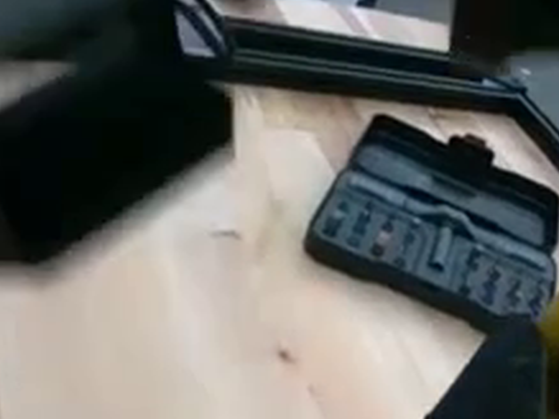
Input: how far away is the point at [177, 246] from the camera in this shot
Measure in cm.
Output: 47.1
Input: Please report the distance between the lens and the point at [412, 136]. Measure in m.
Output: 0.616
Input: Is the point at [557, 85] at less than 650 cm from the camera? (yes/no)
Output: yes
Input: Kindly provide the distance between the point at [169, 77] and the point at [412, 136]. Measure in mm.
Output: 538
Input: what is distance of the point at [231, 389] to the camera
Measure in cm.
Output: 40.0
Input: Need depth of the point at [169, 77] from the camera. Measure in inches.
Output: 3.6
